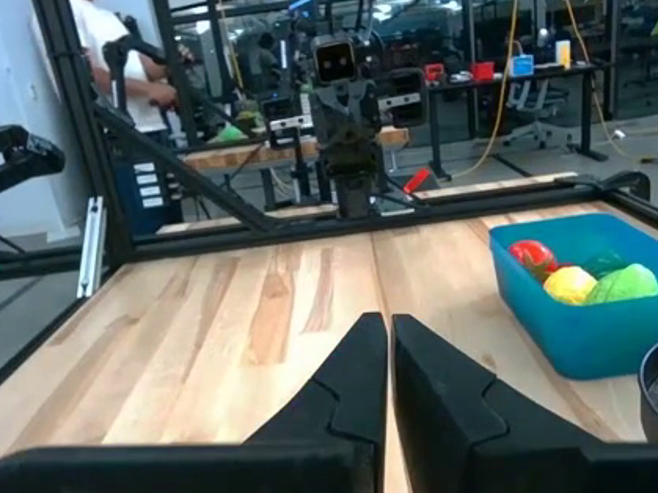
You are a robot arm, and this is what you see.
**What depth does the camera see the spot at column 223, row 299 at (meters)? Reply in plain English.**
From where the picture was taken, the spot at column 223, row 299 is about 0.60 m away.

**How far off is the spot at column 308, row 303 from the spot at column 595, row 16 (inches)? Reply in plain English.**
Measured point to point, the spot at column 595, row 16 and the spot at column 308, row 303 are 189 in apart.

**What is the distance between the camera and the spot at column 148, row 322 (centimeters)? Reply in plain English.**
Measured from the camera, the spot at column 148, row 322 is 57 cm away.

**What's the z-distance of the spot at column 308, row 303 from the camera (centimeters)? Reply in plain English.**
Measured from the camera, the spot at column 308, row 303 is 56 cm away.

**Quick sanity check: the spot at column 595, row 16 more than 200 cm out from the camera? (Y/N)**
Y

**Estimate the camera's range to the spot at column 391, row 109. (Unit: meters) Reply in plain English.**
The z-distance from the camera to the spot at column 391, row 109 is 0.59 m.

